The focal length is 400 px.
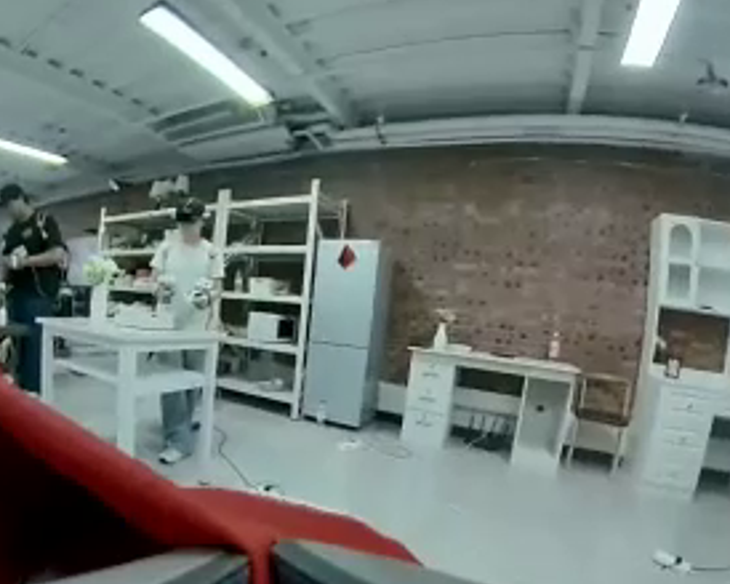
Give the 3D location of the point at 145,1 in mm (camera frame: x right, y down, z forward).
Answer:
(-1356, -2037, 2160)

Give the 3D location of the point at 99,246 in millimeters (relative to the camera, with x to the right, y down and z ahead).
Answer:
(-3272, -641, 4308)

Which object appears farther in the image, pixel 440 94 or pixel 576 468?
pixel 440 94

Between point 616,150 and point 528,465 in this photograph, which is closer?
point 528,465

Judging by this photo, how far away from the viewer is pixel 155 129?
3.743 metres

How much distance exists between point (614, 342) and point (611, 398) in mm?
457

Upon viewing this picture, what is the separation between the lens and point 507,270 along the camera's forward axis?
3.549 metres

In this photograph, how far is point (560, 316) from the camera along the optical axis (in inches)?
133.74

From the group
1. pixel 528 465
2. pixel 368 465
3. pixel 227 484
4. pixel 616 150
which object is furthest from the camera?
pixel 616 150

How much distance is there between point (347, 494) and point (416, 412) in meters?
1.194

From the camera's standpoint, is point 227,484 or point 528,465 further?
point 528,465

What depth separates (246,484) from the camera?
77.77 inches

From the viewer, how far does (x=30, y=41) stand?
7.384ft

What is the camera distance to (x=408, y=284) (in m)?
3.810

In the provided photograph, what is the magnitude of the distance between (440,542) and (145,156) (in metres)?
5.322

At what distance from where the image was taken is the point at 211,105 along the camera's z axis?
141.09 inches

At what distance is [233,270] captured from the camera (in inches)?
160.60

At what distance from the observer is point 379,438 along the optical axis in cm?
312.4

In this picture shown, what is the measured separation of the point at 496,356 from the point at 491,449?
78.8cm

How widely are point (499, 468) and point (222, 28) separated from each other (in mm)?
3772

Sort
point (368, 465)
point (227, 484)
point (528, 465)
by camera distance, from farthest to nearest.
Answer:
point (528, 465)
point (368, 465)
point (227, 484)

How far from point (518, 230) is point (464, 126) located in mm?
978

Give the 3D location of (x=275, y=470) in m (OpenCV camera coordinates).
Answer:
(-0.505, 1.081, 2.234)
